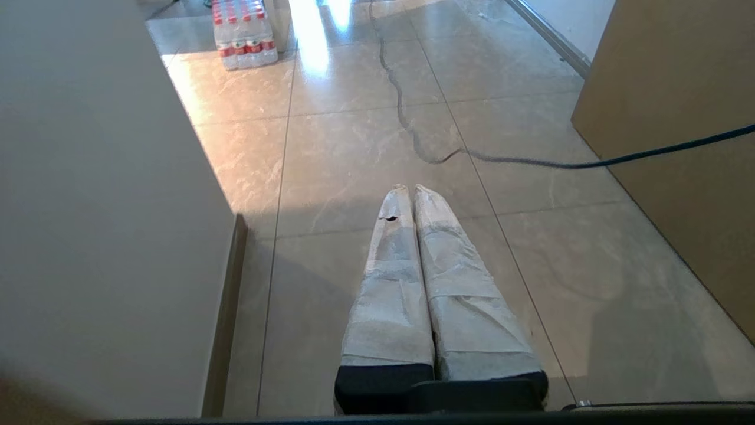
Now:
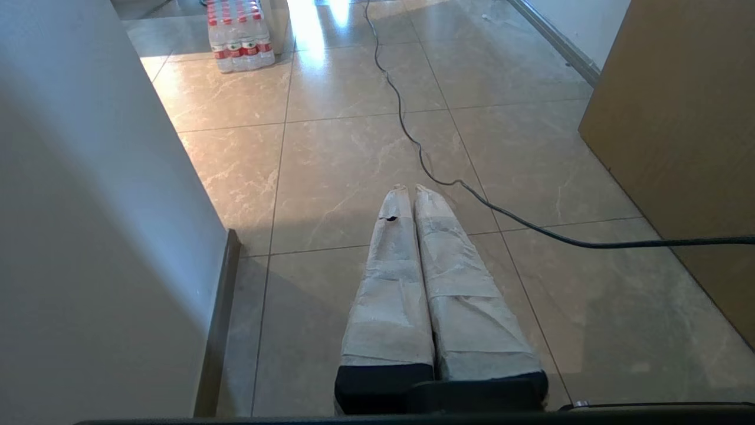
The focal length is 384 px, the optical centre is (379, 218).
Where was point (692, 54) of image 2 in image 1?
[673, 43]
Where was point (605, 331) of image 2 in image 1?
[594, 305]
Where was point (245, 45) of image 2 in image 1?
[249, 43]
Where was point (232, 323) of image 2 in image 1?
[240, 300]
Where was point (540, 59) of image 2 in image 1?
[535, 55]
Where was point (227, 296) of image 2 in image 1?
[236, 275]
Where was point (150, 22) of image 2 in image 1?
[156, 23]
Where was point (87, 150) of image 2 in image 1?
[114, 125]
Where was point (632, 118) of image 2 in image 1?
[620, 106]
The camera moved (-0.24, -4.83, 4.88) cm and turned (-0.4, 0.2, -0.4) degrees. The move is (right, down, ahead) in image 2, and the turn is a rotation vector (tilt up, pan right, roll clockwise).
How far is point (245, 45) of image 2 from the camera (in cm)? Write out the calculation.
In image 1: (249, 43)
Lens distortion: small
With the camera's turn undone = (249, 43) rotated by (0.4, -0.2, 0.4) degrees = (248, 39)
Disparity in y = 39 - 45 = -6 px, too small to triangulate
Depth by eye ≈ 162.1 cm
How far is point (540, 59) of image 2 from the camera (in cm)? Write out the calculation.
In image 1: (535, 55)
Lens distortion: small
With the camera's turn undone = (535, 55) rotated by (0.4, -0.2, 0.4) degrees = (535, 53)
Disparity in y = 53 - 59 = -6 px, too small to triangulate
Depth by eye ≈ 168.0 cm
